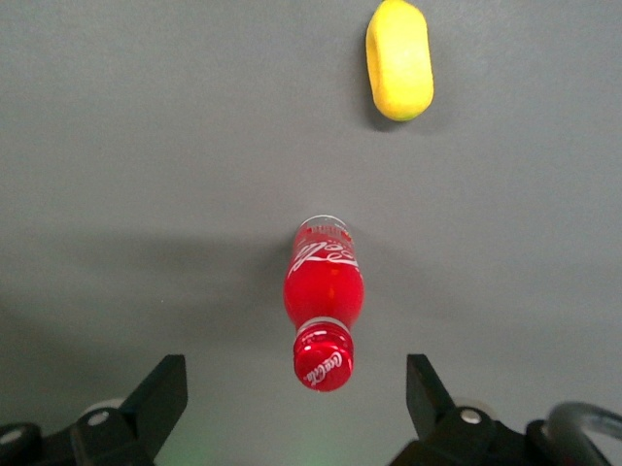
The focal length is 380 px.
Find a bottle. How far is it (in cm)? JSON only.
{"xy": [323, 288], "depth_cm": 20.9}
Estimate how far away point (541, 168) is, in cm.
32.6
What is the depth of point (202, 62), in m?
0.300
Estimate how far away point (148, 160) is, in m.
0.321
